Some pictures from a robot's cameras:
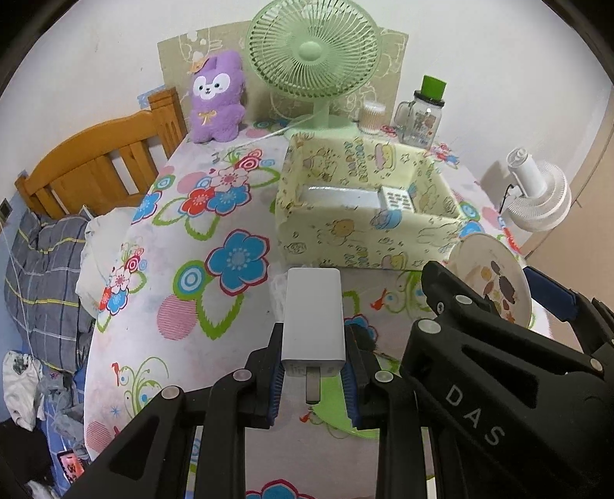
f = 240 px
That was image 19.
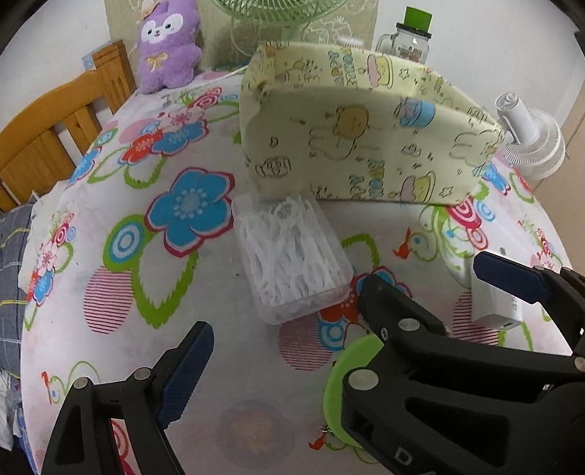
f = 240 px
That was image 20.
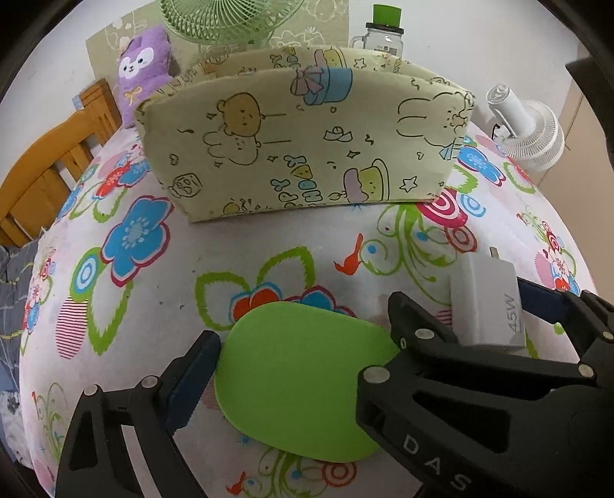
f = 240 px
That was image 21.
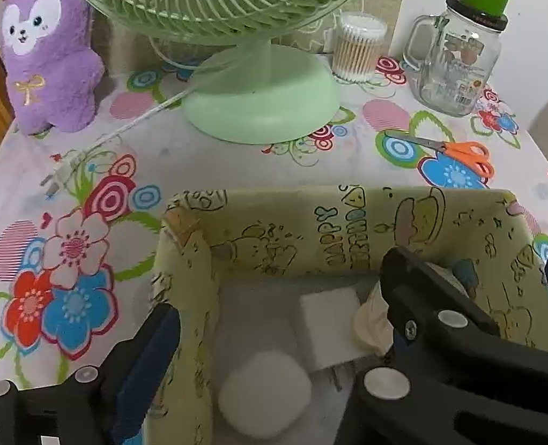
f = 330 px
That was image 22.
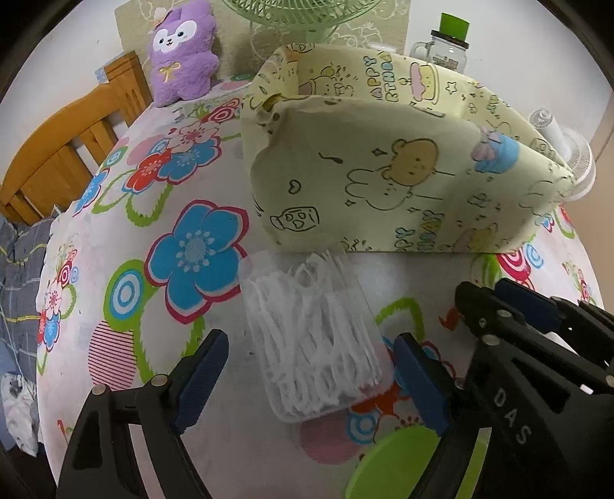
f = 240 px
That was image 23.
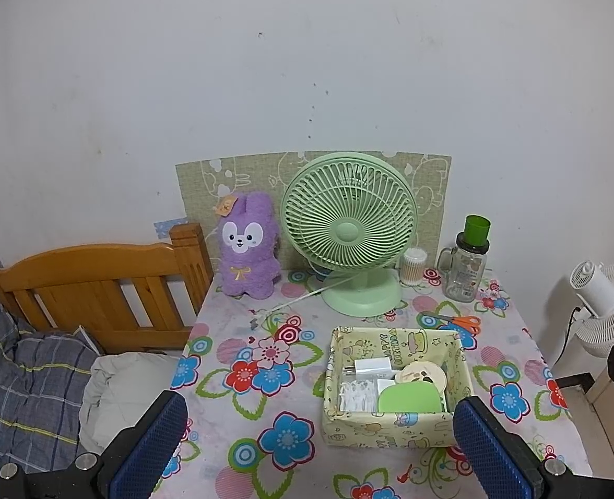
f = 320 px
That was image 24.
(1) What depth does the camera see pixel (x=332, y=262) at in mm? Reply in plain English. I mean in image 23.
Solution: About 131 millimetres.
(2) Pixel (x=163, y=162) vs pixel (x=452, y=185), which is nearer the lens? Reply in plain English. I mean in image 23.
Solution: Pixel (x=452, y=185) is closer to the camera.
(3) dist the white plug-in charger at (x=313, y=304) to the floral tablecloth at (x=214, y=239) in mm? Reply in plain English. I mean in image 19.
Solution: About 251 millimetres.
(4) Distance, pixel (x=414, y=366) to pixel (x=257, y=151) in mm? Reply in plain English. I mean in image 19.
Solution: Approximately 478 millimetres.
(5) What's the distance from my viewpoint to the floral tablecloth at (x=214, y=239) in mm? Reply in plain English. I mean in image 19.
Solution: About 311 millimetres.
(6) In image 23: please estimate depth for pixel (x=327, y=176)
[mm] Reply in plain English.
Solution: The camera is 86 millimetres from pixel (x=327, y=176).
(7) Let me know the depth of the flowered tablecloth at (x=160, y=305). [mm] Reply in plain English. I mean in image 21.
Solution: 129 millimetres or so.
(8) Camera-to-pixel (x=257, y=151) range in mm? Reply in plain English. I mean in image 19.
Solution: Somewhere near 453 millimetres.
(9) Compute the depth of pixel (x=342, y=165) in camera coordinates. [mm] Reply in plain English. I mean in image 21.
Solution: Around 128 millimetres.
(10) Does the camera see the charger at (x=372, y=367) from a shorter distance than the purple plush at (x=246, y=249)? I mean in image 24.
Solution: yep
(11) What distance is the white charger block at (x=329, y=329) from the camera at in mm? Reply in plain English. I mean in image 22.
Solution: I'd estimate 183 millimetres.
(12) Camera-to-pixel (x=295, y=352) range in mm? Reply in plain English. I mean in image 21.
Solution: Estimated at 103 millimetres.
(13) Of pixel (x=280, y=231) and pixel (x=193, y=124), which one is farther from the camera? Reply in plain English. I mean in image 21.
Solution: My answer is pixel (x=280, y=231).
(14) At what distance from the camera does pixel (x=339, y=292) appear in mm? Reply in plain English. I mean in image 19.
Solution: It's 104 millimetres away.
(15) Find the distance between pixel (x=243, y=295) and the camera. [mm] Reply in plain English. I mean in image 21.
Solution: Its depth is about 133 millimetres.
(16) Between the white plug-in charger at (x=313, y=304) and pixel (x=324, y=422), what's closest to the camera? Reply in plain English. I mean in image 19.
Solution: Pretty sure it's the white plug-in charger at (x=313, y=304).
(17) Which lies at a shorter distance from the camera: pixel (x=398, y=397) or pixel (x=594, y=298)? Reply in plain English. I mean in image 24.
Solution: Pixel (x=398, y=397) is nearer the lens.
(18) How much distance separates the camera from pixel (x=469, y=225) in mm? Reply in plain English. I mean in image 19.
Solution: 346 millimetres or so.
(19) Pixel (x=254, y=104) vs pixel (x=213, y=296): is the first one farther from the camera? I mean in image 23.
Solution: nope
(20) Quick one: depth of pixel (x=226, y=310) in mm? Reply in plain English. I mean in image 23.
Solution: It's about 133 millimetres away.
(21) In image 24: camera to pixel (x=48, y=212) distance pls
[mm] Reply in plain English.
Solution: Depth: 698 millimetres.
